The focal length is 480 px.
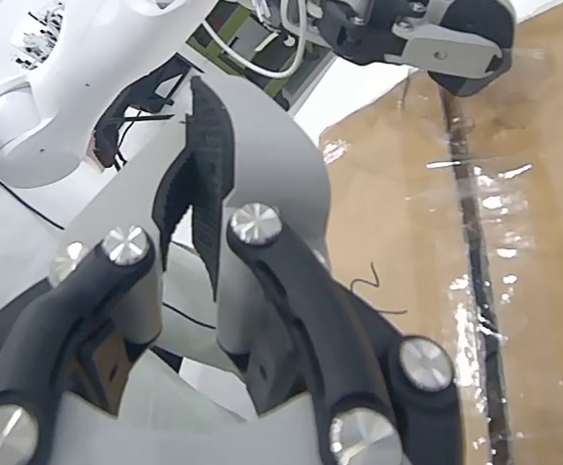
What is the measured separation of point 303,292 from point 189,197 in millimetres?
44

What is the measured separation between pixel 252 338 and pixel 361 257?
23.5 cm

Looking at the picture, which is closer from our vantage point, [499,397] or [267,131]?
[267,131]

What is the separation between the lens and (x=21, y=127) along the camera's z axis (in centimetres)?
45.3

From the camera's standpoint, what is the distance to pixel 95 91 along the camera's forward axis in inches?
16.56

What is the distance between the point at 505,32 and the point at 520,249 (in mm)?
115

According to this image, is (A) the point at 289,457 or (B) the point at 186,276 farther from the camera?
(B) the point at 186,276

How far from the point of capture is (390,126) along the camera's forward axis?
1.104 ft

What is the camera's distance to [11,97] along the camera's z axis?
450 millimetres

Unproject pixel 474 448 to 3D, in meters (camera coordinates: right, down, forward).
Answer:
(0.077, 0.088, 0.229)

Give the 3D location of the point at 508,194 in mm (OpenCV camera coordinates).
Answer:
(111, -19, 255)

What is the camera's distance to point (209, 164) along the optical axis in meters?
0.10

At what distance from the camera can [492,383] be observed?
23.2 cm

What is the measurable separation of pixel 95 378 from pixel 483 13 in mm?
264

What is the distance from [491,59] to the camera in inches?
9.91

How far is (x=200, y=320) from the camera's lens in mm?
920

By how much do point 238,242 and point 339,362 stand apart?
24 millimetres

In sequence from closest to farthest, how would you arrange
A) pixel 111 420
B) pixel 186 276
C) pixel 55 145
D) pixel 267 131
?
pixel 111 420 → pixel 267 131 → pixel 55 145 → pixel 186 276

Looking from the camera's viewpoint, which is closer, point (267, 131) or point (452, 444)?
point (452, 444)

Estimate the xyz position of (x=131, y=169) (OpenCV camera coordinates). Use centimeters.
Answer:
(-3.4, -1.3, 10.1)

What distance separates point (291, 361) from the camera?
79 mm

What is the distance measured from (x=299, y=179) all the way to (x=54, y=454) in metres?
0.06

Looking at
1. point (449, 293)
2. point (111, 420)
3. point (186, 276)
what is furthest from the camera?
point (186, 276)
